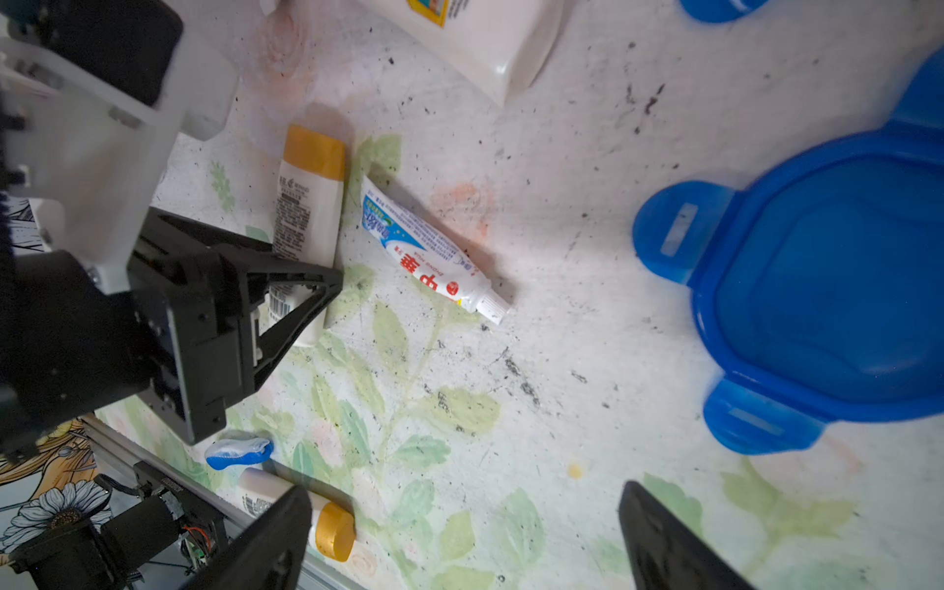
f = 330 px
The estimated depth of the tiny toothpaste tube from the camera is 0.168 m.
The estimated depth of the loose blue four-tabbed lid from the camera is 0.111 m.
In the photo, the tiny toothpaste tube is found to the left of the gripper.
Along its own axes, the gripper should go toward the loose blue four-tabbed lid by 0.118 m right and 0.045 m up.
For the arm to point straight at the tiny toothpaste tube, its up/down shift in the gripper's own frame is 0.037 m up.
